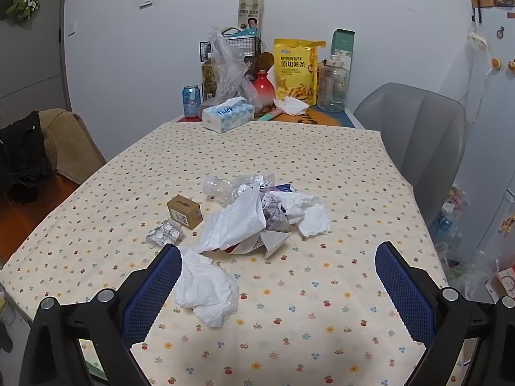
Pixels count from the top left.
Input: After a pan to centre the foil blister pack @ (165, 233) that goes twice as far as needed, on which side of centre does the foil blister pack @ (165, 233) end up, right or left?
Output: right
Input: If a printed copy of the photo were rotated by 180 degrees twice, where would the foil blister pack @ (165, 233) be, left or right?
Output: left
